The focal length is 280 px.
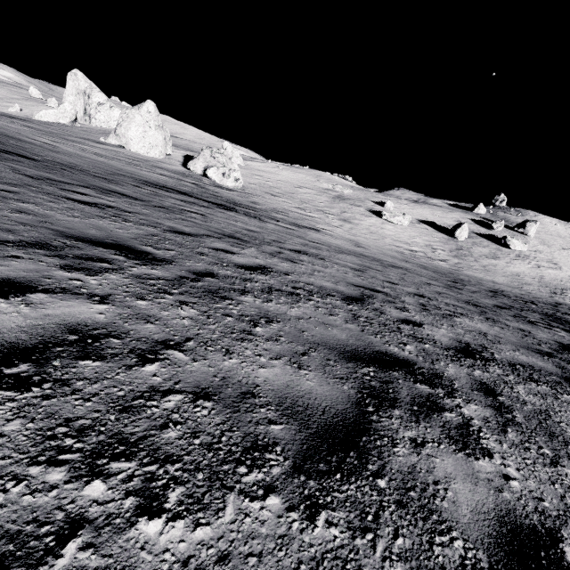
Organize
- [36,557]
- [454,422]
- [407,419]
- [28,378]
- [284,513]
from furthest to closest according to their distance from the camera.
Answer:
[454,422], [407,419], [28,378], [284,513], [36,557]

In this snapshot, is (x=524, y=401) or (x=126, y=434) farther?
(x=524, y=401)

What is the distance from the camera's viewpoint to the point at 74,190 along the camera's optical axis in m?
7.14

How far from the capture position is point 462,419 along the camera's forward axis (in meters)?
2.75

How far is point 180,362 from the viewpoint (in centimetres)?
219

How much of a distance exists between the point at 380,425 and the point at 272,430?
0.95 m

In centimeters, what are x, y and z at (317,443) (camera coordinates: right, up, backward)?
(21, -104, -188)

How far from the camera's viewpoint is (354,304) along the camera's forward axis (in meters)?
5.54

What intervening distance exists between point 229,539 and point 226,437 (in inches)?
20.6

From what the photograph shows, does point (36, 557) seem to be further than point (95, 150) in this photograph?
No

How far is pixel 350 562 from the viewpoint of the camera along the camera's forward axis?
4.18 ft

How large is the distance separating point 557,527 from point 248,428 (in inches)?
82.6

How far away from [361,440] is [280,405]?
622 mm

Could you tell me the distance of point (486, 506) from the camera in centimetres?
182

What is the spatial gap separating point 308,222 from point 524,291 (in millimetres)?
19003

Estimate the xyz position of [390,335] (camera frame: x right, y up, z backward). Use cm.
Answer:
(165, -79, -445)

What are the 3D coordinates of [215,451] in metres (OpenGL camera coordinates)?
(-0.39, -0.92, -1.58)

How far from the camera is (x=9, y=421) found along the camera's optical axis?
1.37 meters

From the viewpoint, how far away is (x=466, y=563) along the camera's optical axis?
1.43 meters

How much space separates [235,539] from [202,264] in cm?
400

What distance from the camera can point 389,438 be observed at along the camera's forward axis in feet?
7.04

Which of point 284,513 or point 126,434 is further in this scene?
point 126,434

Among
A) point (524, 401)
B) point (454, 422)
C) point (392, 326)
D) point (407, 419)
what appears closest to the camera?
point (407, 419)
